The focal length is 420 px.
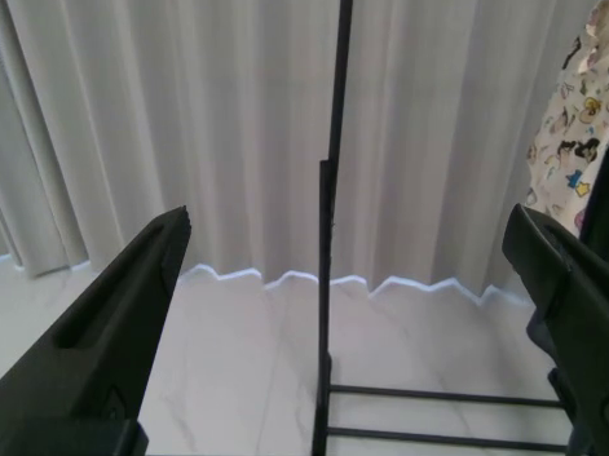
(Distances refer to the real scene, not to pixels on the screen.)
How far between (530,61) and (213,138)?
104.4cm

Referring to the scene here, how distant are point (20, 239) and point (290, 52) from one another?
1.260m

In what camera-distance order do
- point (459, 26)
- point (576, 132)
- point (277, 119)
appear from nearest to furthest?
1. point (576, 132)
2. point (459, 26)
3. point (277, 119)

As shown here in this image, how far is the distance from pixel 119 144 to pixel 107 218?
320mm

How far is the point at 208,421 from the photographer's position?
1.162 meters

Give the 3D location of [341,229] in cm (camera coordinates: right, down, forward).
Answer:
(14.7, 0.6, 162.7)

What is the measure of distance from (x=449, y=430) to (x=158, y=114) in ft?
4.375

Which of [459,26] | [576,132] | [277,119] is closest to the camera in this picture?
[576,132]

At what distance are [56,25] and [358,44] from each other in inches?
37.02

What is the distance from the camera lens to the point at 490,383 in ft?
4.196

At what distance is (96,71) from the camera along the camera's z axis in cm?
136.5

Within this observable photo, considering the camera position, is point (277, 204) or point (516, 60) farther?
point (277, 204)

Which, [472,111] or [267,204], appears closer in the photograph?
[472,111]

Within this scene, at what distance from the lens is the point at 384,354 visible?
1390mm

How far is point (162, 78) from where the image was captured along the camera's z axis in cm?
139.0

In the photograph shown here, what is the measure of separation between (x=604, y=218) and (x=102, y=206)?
5.163 ft

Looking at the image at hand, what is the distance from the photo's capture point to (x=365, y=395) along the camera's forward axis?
4.062ft

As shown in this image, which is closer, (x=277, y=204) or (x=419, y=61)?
(x=419, y=61)

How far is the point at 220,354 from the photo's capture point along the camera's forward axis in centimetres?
137.8

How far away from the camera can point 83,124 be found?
1460 mm

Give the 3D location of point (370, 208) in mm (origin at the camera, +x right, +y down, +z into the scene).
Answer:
(247, -71, 1562)

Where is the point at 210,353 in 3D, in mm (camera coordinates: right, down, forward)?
(-307, 411, 1378)

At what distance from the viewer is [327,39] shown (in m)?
1.301
